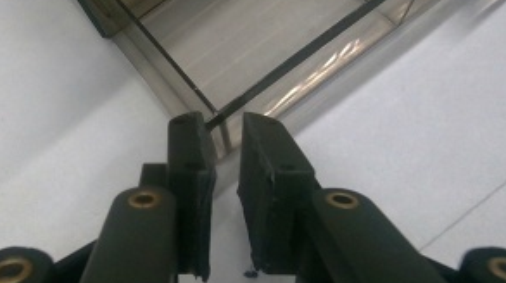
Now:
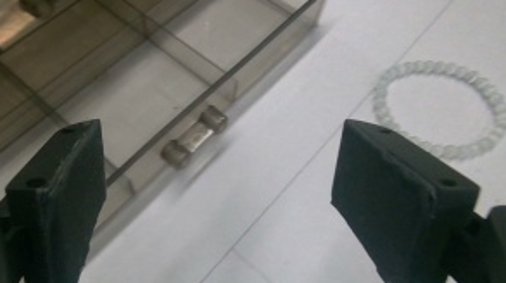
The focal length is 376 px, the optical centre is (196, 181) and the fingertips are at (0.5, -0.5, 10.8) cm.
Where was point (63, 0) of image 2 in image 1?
out of view
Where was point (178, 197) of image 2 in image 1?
[467, 33]
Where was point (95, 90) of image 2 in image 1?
out of view
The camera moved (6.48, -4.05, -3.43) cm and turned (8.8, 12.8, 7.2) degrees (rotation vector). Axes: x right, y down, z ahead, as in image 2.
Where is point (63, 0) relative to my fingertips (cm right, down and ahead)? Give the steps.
In image 1: out of view, so can't triangulate
Estimated depth ~ 16.4 cm
Right of the camera = (x - centre x) * depth / focal length = (63 - 196) * 16.4 / 376 = -5.8 cm
Down from the camera = (y - centre y) * depth / focal length = (0 - 181) * 16.4 / 376 = -7.9 cm
Offset = (right, down, depth) - fingertips = (-5.8, -7.9, 16.4) - (0.5, -0.5, 10.8) = (-6.3, -7.4, 5.6) cm
Between the fingers? no
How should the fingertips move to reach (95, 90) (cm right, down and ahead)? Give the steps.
In image 1: out of view, so can't triangulate
Estimated depth ~ 20.3 cm
Right of the camera = (x - centre x) * depth / focal length = (95 - 196) * 20.3 / 376 = -5.5 cm
Down from the camera = (y - centre y) * depth / focal length = (90 - 181) * 20.3 / 376 = -4.9 cm
Offset = (right, down, depth) - fingertips = (-5.5, -4.9, 20.3) - (0.5, -0.5, 10.8) = (-6.0, -4.4, 9.5) cm
Between the fingers? no
